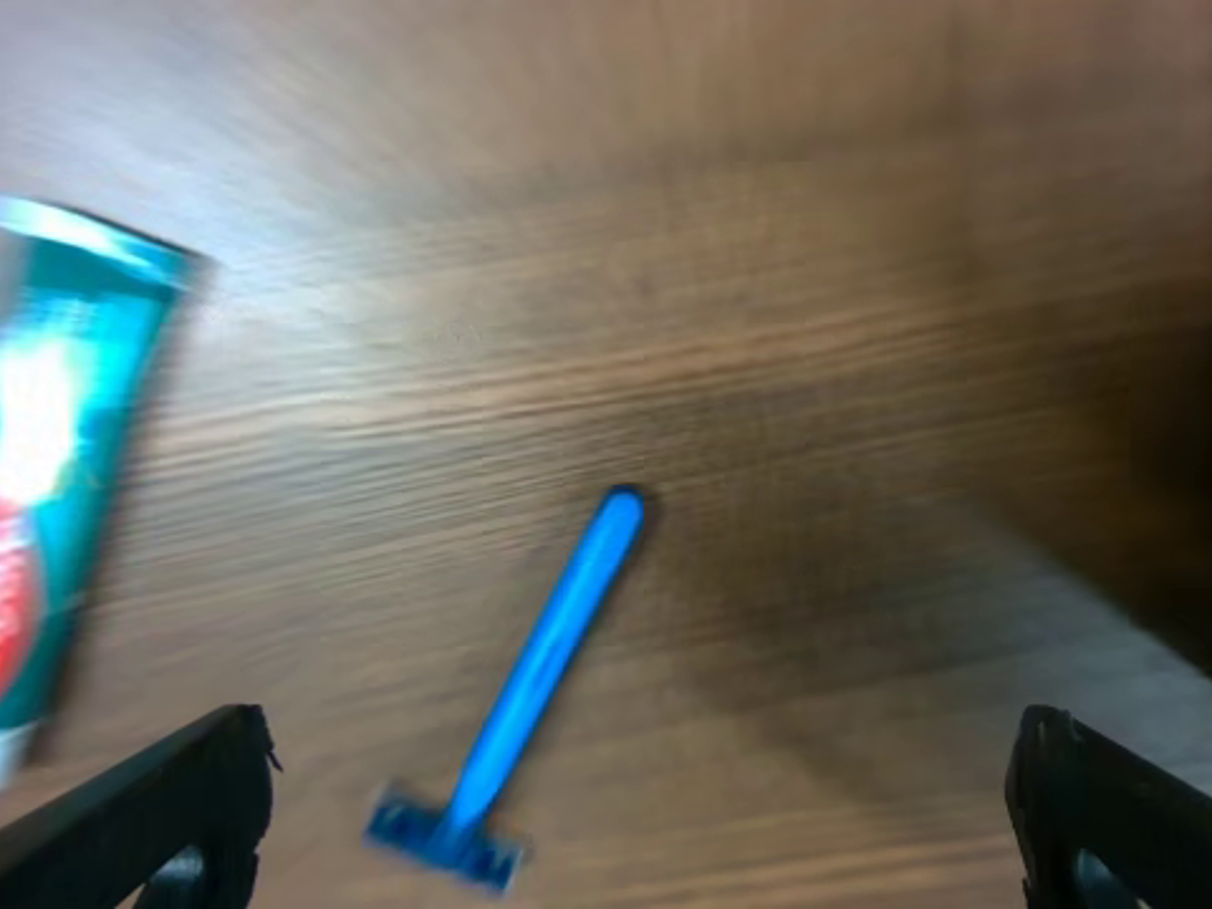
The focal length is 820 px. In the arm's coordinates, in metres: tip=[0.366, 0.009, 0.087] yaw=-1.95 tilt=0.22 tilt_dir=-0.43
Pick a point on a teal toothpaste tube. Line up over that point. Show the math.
Teal toothpaste tube: at (102, 279)
Going straight down, the gripper lands at: (636, 508)
Error right in the image ≈ -0.114 m
Error up in the image ≈ 0.050 m
Image right, in the arm's axes = (cos(yaw), sin(yaw)) = (cos(-1.95), sin(-1.95)) = (-0.370, -0.929)
Image up, in the arm's axes = (-sin(yaw), cos(yaw)) = (0.929, -0.370)
Move = error right * image right + error up * image up = -0.114 * (-0.370, -0.929) + 0.050 * (0.929, -0.370) = (0.089, 0.087) m
Goal = tip + move = (0.366, 0.009) + (0.089, 0.087) = (0.455, 0.096) m
Length of the move = sqrt(0.089^2 + 0.087^2) = 0.124 m
Lined up before the move (within 0.02 m)? 0.124 >= 0.02, so no
